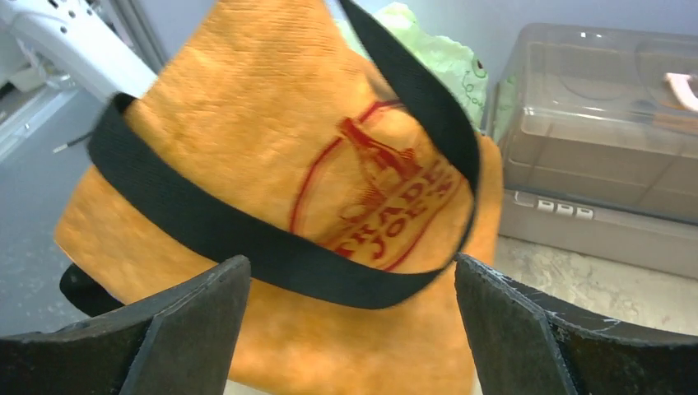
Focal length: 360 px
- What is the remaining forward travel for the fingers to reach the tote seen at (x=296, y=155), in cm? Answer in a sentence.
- Ignoring sideways offset, the tote seen at (x=296, y=155) is ahead of the fingertips along the gripper's axis by 5.8 centimeters.
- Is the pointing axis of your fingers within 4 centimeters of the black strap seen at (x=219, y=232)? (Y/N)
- N.
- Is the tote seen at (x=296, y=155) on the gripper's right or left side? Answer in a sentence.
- For alignment with the tote seen at (x=296, y=155), the direction of travel is left.
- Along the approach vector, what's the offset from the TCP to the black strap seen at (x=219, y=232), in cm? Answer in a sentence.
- Ignoring sideways offset, the black strap seen at (x=219, y=232) is ahead of the fingertips along the gripper's axis by 3.1 centimeters.
